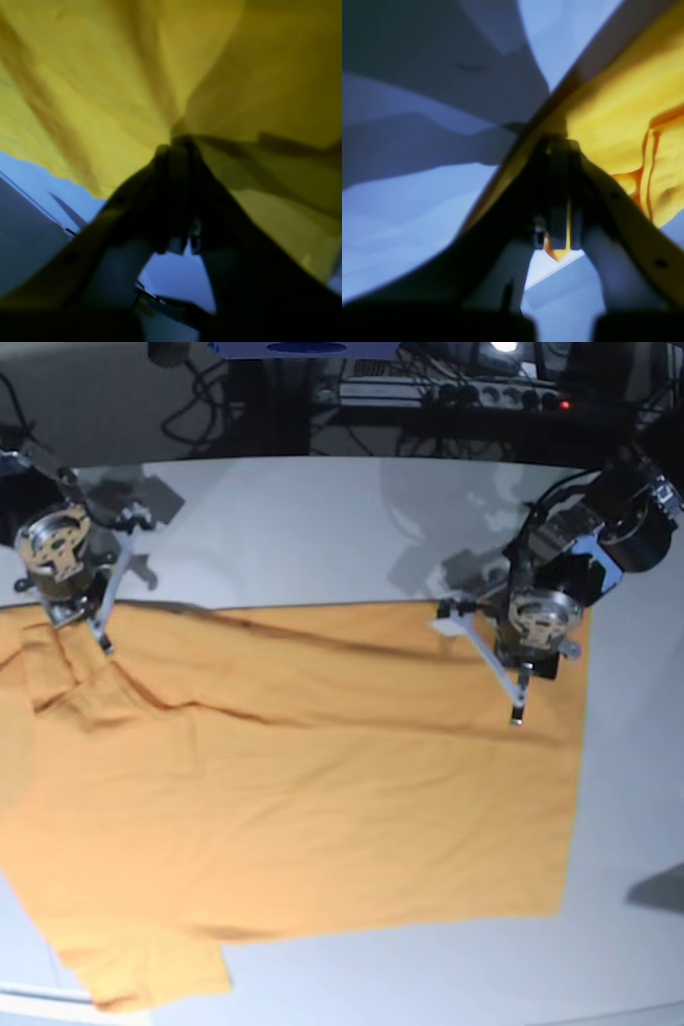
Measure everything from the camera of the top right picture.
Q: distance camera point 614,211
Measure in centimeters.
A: 7.1
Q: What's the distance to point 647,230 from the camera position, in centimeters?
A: 6.3
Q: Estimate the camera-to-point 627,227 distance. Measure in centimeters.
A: 6.5
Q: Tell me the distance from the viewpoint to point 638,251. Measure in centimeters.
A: 5.7
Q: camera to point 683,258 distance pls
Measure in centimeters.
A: 5.4
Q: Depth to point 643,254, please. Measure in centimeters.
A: 5.6
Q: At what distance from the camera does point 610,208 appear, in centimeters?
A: 7.3
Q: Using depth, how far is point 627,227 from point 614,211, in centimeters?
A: 0.7
